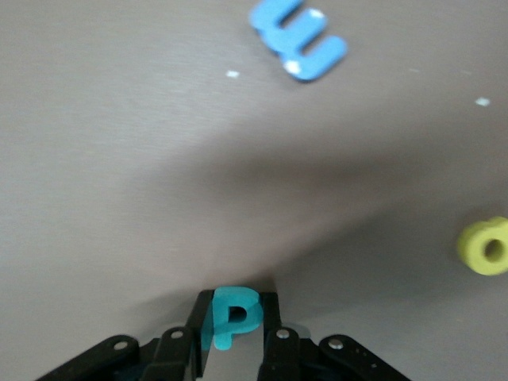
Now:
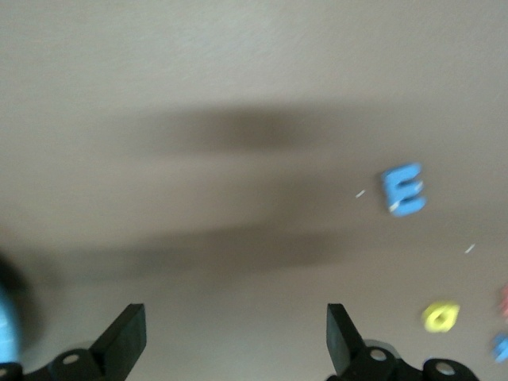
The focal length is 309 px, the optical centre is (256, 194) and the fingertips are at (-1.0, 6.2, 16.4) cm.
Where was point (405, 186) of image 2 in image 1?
[294, 20]
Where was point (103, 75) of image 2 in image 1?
out of view
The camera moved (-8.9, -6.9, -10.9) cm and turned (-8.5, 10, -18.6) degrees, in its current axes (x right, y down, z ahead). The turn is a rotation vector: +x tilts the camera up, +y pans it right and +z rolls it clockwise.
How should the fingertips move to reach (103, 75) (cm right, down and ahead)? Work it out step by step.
In image 1: out of view, so can't triangulate
Depth ≈ 19.6 cm
Right of the camera = (x - centre x) × depth / focal length = (103 - 256) × 19.6 / 309 = -9.7 cm
Down from the camera = (y - centre y) × depth / focal length = (75 - 194) × 19.6 / 309 = -7.5 cm
Offset = (right, down, depth) - fingertips = (-9.7, -7.5, 19.6) - (-1.0, 6.2, 16.4) = (-8.7, -13.7, 3.2) cm
Would the fingertips close on that exact spot? no
